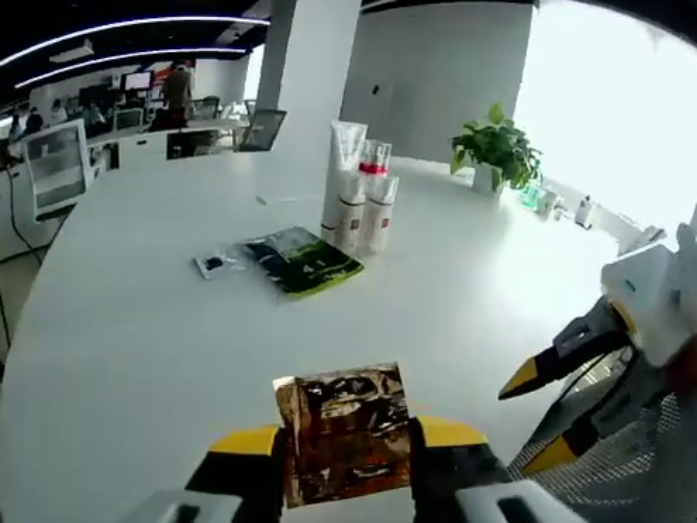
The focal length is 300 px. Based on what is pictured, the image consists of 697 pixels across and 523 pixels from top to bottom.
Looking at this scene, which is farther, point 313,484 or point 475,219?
point 475,219

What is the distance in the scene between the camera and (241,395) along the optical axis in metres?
0.204

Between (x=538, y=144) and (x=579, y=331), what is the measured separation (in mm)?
2530

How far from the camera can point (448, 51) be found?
7.634 feet

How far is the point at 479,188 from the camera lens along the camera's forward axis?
1.061m

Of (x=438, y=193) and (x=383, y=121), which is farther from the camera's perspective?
(x=383, y=121)

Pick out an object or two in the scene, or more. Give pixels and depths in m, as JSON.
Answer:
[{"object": "tubes", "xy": [359, 202], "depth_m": 0.385}, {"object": "counter", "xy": [145, 343], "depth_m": 0.224}, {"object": "gold packet", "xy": [342, 433], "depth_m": 0.097}]

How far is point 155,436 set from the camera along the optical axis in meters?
0.153

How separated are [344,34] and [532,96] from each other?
1907 millimetres

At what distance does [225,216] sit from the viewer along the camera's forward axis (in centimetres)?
49.3

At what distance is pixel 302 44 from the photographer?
2.253m

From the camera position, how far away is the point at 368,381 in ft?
0.365

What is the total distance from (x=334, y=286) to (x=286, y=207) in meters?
0.267

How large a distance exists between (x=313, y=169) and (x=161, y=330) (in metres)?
0.723

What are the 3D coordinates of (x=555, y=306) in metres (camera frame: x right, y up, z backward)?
(0.343, -0.067, -0.400)

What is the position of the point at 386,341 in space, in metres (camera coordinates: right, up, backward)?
(0.038, -0.079, -0.284)

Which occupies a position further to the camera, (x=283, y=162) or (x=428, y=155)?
(x=428, y=155)

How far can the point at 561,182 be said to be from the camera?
1906 mm
